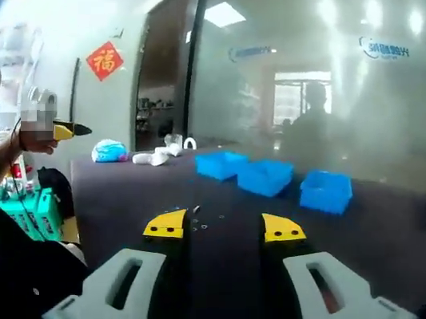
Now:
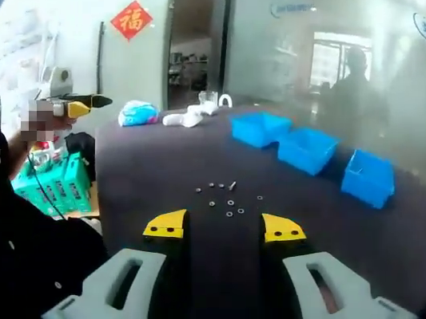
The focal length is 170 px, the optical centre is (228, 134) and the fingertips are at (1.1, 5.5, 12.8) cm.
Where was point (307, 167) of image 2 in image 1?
[264, 191]
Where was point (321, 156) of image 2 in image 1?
[278, 180]
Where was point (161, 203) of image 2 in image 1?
[136, 228]
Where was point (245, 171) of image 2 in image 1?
[208, 198]
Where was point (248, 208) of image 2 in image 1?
[211, 224]
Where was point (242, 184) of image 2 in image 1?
[205, 207]
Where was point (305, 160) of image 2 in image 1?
[263, 185]
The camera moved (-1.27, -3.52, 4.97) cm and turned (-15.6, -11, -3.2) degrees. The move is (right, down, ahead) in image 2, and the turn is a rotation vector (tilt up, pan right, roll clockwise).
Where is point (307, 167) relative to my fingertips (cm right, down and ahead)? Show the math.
Same point in image 1: (264, 191)
Lens distortion: too large to triangulate
Depth ≈ 34.1 cm
Right of the camera ≈ 17.5 cm
Down from the camera ≈ 7.3 cm
From the fingertips = (right, down, depth) − fingertips = (17.5, 7.3, 34.1) − (1.1, 5.5, 12.8) = (16.4, 1.8, 21.3) cm
Between the fingers? no
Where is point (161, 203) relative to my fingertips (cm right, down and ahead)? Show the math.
Same point in image 1: (136, 228)
Lens distortion: too large to triangulate
Depth ≈ 23.4 cm
Right of the camera ≈ -10.4 cm
Down from the camera ≈ 10.9 cm
From the fingertips = (right, down, depth) − fingertips = (-10.4, 10.9, 23.4) − (1.1, 5.5, 12.8) = (-11.5, 5.4, 10.6) cm
Between the fingers? no
